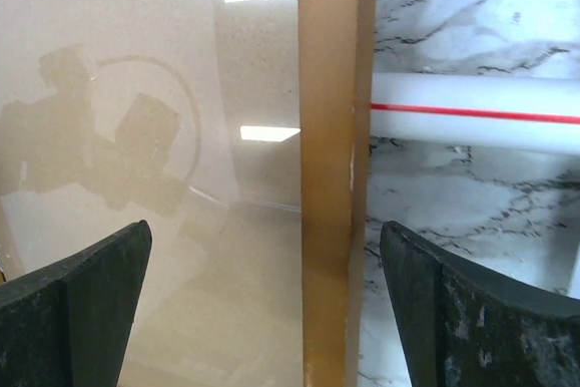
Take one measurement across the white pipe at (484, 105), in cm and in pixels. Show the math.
Actual span ≈ 2.3 cm
Endpoints: (482, 144), (486, 77)
Span in the image = sqrt((486 - 482)^2 + (144 - 77)^2) = 67 px
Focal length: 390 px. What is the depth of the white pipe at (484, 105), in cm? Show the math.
Distance = focal length * actual span / span in the image = 390 * 2.3 / 67 = 13.4 cm
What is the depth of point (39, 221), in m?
0.28
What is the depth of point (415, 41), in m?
0.16
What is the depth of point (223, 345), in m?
0.23
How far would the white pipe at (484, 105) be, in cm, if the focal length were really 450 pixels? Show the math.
Distance = focal length * actual span / span in the image = 450 * 2.3 / 67 = 15.4 cm
